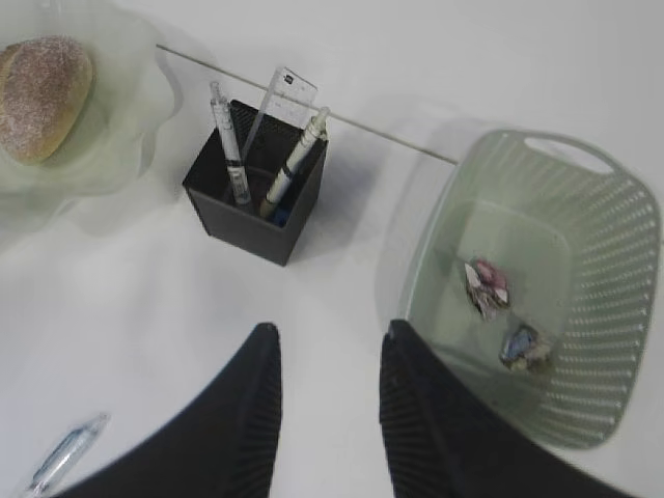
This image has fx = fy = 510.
Operator: which is nearer, point (x=517, y=466) or point (x=306, y=213)
(a) point (x=306, y=213)
(b) point (x=517, y=466)
Robot: b
Operator: Where along the depth axis is point (x=646, y=379), counting from the camera?
(a) 420 mm
(b) 114 mm
(c) 60 mm
(d) 219 mm
Robot: a
Operator: Tell me the distance from the viewpoint to point (x=536, y=193).
(a) 280 mm
(b) 1060 mm
(c) 680 mm
(d) 436 mm
Robot: d
Operator: From where this photo was taken, how far away is point (x=272, y=154)?
(a) 161 mm
(b) 620 mm
(c) 396 mm
(d) 252 mm
Robot: c
Operator: Say the depth of point (x=488, y=230).
(a) 444 mm
(b) 689 mm
Robot: a
